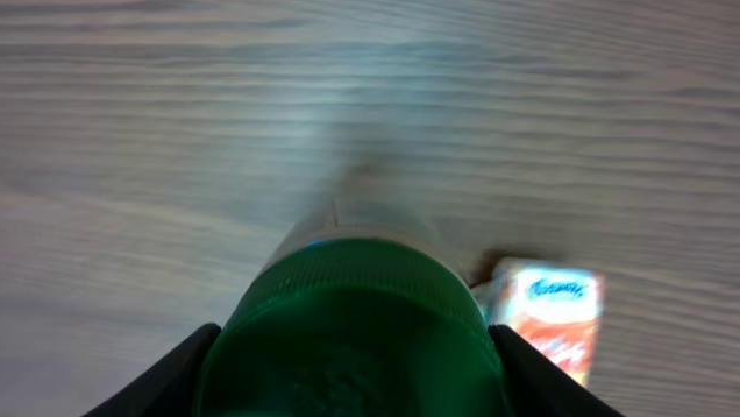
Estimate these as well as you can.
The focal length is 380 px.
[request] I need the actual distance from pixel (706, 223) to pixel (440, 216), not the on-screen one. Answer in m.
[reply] 0.170 metres
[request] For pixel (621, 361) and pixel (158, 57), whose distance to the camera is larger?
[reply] pixel (621, 361)
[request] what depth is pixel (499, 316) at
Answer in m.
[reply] 0.208 metres
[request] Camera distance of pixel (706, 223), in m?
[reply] 0.240 metres
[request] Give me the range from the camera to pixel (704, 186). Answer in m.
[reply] 0.235 metres
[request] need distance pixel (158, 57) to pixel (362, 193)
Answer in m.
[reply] 0.141 metres
